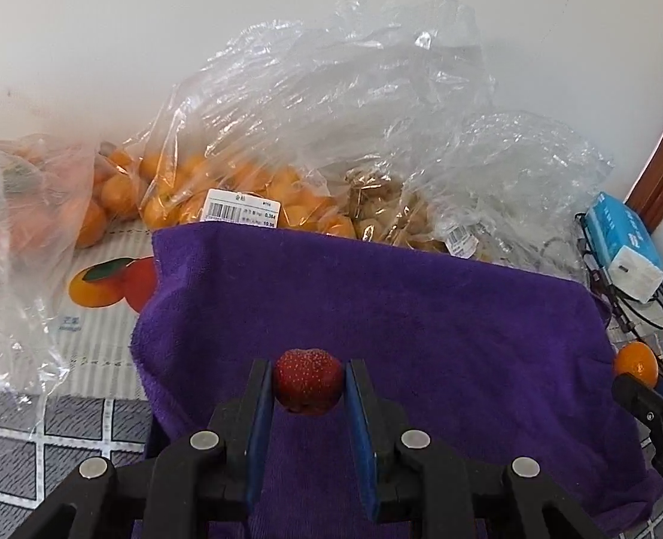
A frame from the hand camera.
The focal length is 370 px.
Give me the depth of the point at (x=310, y=338). Give it in meters. Answer in a sentence. Answer: The depth is 0.225 meters.
how far away is the point at (x=468, y=85) from the point at (x=133, y=63)
Give it in meters. Tell me briefly. Answer: 0.295 meters or so.
Not the pixel distance, the real one: how far is the point at (x=435, y=120) from the point at (x=167, y=142) (meters)? Tell me briefly. Answer: 0.223 meters
Looking at this photo, what's the depth of the point at (x=550, y=148) (meters)? Answer in a sentence. Answer: Its depth is about 0.281 meters.
